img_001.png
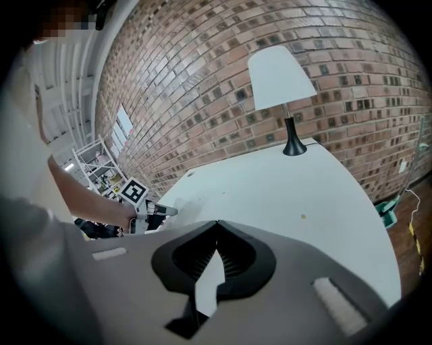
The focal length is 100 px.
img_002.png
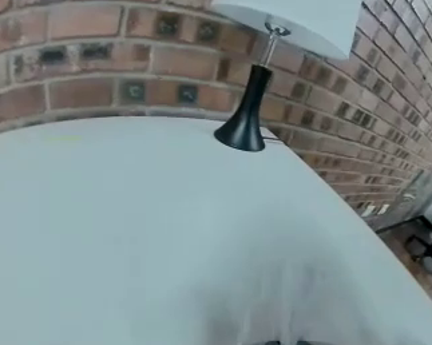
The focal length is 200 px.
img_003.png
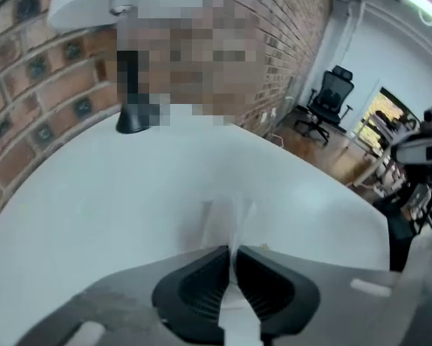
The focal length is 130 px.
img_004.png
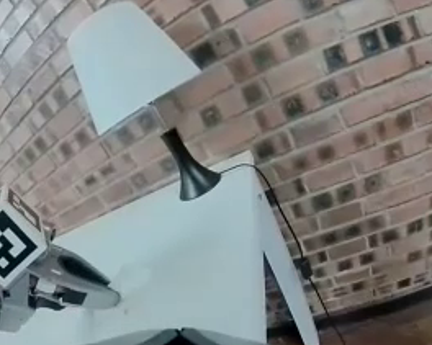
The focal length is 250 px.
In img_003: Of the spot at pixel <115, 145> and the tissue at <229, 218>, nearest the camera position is the tissue at <229, 218>.
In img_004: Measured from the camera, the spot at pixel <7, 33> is 19.4 in away.
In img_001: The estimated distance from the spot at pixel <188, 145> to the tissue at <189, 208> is 17.6 in.
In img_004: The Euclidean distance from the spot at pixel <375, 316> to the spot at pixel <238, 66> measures 36.5 in.
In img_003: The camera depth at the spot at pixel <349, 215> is 5.0 in.
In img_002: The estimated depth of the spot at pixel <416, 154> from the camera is 33.2 in.
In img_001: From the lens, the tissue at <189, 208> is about 13.9 in away.
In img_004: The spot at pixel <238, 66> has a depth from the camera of 19.8 in.
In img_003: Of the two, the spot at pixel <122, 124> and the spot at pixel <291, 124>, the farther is the spot at pixel <291, 124>.
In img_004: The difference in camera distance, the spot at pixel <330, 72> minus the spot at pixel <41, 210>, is -9.5 in.
